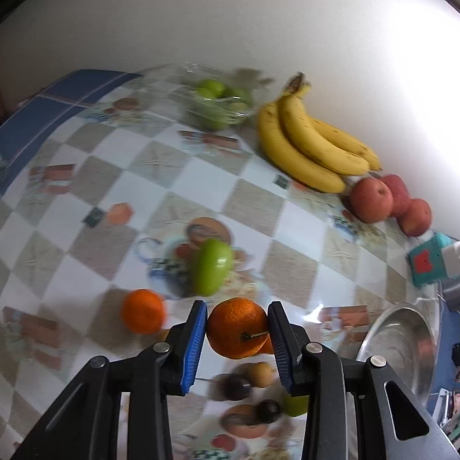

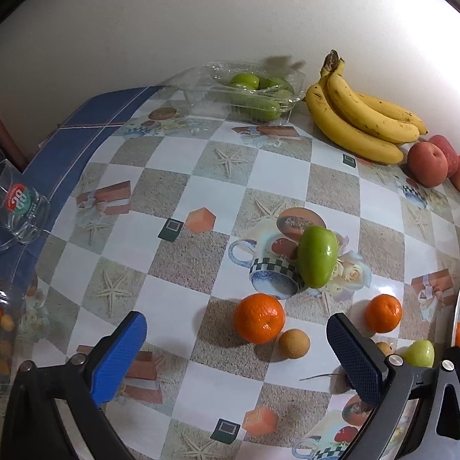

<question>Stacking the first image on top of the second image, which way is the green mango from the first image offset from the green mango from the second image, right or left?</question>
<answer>left</answer>
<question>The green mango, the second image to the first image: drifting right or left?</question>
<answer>left</answer>
